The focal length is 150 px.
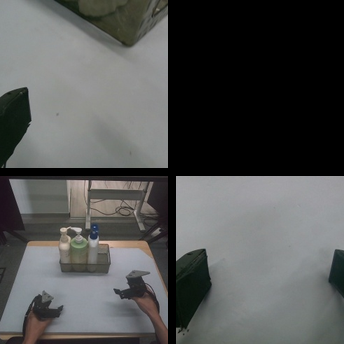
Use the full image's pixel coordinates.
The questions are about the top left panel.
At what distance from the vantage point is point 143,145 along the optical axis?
14.8 centimetres

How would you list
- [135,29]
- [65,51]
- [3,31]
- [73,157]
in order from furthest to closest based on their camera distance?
[3,31], [65,51], [135,29], [73,157]

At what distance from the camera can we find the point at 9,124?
7.1 centimetres

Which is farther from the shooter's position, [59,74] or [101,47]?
[101,47]

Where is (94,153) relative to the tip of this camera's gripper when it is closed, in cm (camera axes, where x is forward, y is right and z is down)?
(3.3, -0.1, 5.8)

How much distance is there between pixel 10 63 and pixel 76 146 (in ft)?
0.443

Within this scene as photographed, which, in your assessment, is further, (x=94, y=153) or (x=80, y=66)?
(x=80, y=66)

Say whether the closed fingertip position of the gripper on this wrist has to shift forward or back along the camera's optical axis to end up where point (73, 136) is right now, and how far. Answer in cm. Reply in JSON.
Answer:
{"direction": "forward", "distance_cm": 4.1}

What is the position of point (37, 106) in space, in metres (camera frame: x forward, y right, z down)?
(0.170, -0.052, 0.024)

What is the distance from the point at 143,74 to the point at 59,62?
0.356 ft

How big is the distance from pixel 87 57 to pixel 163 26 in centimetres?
13.4

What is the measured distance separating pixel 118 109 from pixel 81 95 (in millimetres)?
45

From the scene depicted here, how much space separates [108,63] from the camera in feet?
0.648

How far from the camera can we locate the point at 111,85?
18.2 centimetres

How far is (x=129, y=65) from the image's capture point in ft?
0.645

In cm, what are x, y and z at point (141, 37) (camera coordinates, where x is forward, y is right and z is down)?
(21.4, 8.3, -6.7)

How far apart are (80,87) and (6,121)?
11.7 cm

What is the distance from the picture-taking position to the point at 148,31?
0.222 metres

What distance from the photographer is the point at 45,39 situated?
220mm

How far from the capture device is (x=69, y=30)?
22.9cm

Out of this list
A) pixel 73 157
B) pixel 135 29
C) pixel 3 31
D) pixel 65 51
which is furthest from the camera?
pixel 3 31

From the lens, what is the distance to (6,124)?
0.069 metres

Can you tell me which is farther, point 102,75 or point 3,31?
point 3,31

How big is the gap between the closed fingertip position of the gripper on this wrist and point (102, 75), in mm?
80

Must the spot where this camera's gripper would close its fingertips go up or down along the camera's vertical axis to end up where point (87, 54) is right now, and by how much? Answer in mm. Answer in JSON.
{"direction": "up", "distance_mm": 49}

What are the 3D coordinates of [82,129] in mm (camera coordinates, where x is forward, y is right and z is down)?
(157, -2, 47)

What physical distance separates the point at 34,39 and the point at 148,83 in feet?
0.548
